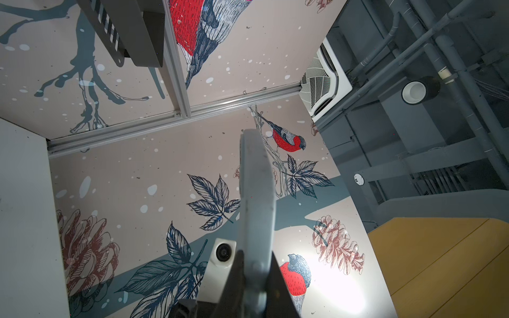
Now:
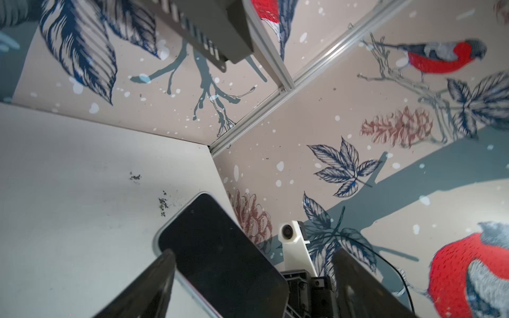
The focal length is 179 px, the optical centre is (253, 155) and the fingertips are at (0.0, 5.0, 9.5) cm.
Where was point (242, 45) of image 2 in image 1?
[151, 53]
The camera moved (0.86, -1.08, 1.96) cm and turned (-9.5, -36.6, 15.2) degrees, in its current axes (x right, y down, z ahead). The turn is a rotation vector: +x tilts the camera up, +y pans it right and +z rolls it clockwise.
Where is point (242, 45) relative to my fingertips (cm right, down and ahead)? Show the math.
In image 1: (151, 53)
Lens distortion: small
Corrected for the turn = (151, 53) rotated by (9.5, 36.6, -15.2) degrees = (246, 46)
Parallax in x = 246 − 242 = 4 px, too small to triangulate
Depth by eye ≈ 26.0 cm
Right of the camera ≈ -1.6 cm
Down from the camera ≈ -14.9 cm
From the fingertips = (right, down, depth) − fingertips = (-1.6, -14.9, 26.0) − (0.0, 5.0, 9.5) = (-1.6, -19.9, 16.5) cm
Between the fingers? no
